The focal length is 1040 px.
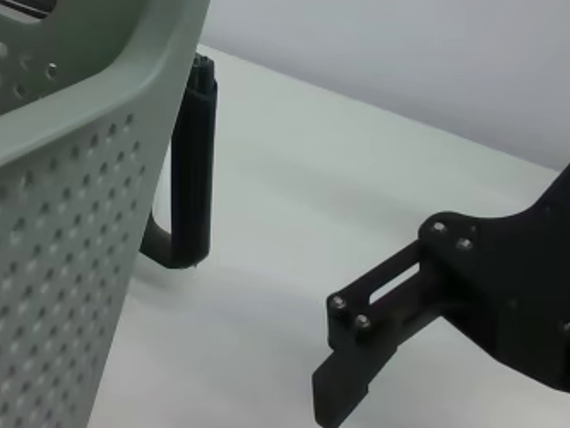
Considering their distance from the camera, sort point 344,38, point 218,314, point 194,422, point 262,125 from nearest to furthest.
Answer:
point 194,422 < point 218,314 < point 262,125 < point 344,38

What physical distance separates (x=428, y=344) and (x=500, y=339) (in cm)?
16.2

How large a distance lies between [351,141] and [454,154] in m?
0.082

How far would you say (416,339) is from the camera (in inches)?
18.97

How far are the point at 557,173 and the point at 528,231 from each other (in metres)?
0.453

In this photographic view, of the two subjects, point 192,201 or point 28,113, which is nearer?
point 28,113

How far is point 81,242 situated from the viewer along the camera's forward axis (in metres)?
0.242

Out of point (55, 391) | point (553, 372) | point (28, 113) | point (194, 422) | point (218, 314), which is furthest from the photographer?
point (218, 314)

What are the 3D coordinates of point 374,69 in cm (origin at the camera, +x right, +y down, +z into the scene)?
(6.9, -11.3, 81.2)

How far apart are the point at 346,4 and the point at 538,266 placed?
0.507 m

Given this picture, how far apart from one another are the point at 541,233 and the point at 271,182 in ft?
0.934

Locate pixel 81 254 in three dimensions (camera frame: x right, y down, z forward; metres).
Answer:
(-0.048, 0.010, 0.246)

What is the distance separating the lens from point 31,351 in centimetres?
23.7

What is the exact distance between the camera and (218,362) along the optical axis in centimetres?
41.7

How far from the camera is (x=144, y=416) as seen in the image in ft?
1.224

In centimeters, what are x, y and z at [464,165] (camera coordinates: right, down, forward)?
(12.4, -3.4, 72.8)

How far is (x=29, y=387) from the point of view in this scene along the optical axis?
0.244m

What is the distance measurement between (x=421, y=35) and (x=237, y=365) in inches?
17.29

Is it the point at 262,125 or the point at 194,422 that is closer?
the point at 194,422

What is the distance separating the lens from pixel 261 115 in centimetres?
71.0

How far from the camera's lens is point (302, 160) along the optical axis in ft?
2.138

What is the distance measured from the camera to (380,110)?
31.36 inches

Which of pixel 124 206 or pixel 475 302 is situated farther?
pixel 475 302
